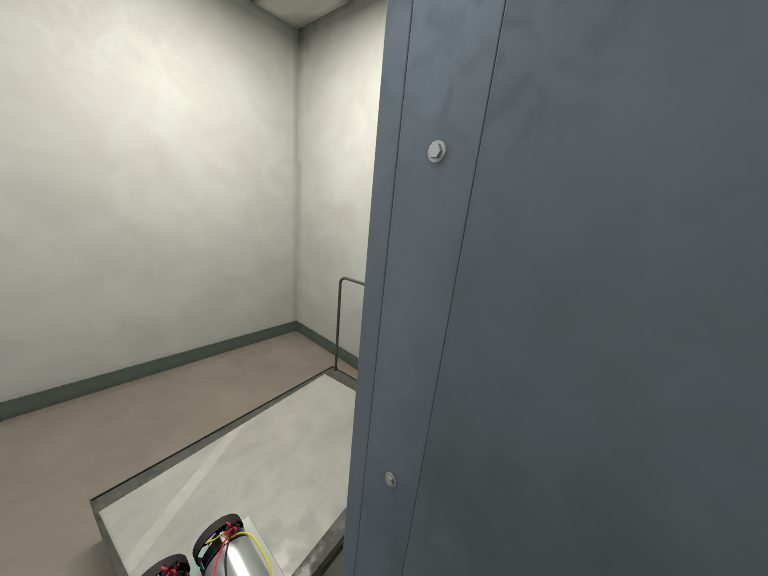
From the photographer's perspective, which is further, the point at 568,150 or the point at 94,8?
the point at 94,8

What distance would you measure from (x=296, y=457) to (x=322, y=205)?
1915 millimetres

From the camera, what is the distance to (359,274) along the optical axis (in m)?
2.303

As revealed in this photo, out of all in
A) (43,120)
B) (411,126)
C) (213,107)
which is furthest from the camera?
(213,107)

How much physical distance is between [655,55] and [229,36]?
9.182 feet

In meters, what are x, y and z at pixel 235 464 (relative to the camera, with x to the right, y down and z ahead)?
(-0.699, 0.830, 1.314)

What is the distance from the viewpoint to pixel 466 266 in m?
0.191

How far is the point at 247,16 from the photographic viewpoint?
2.035m

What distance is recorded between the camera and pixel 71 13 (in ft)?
4.824

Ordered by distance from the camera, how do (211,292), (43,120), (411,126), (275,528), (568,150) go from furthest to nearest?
(211,292) → (43,120) → (275,528) → (411,126) → (568,150)

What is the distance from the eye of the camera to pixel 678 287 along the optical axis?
0.126m

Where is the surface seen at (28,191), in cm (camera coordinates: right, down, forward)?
(-193.3, -52.5, 151.9)

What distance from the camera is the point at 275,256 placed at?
2700 millimetres

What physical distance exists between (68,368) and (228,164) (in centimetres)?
175.4

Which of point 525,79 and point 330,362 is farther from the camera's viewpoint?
point 330,362

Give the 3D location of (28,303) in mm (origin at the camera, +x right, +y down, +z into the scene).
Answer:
(-2067, 90, 1624)

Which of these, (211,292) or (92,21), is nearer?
(92,21)

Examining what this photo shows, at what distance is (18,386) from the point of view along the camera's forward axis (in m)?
1.680

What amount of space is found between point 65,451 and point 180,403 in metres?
0.532

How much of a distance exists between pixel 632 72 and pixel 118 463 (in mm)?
2289

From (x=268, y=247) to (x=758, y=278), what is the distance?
9.263 feet

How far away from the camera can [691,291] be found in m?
0.123

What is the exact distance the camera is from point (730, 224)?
0.113 metres
